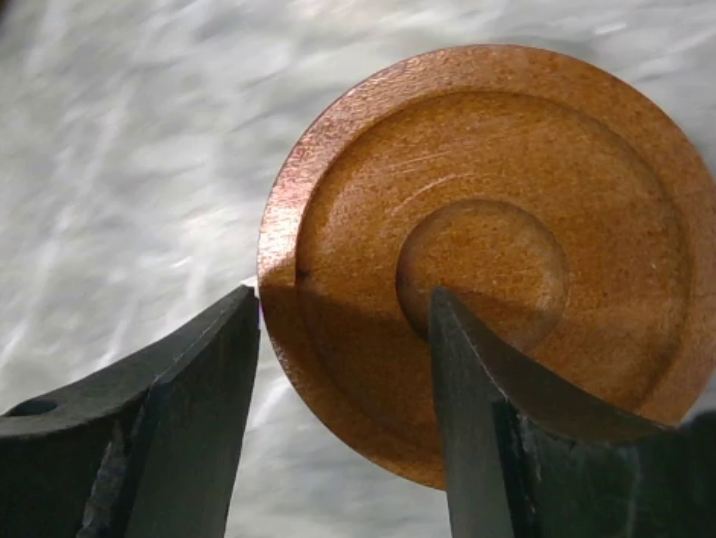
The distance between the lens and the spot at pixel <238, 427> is 12.9 centimetres.
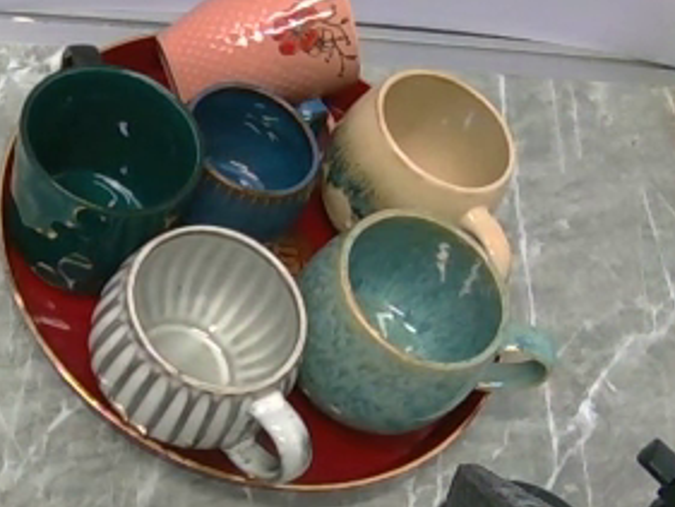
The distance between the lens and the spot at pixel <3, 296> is 47.2 centimetres.
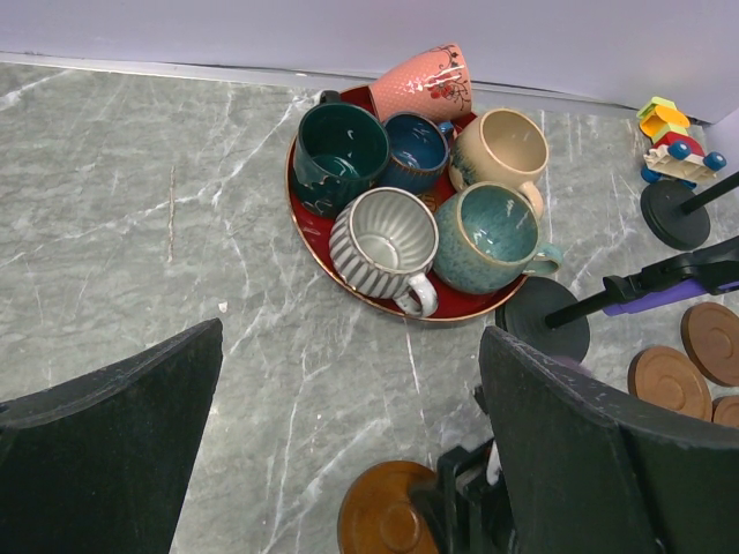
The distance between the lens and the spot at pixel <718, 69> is 66.9 centimetres.
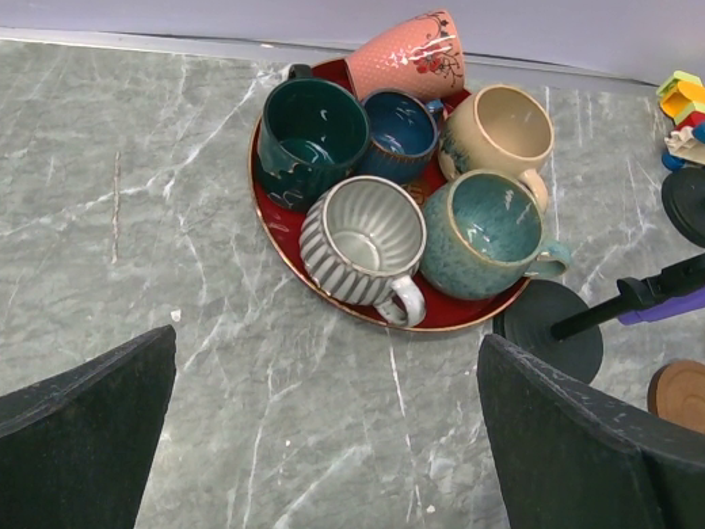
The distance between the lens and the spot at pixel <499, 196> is 47.5 centimetres.
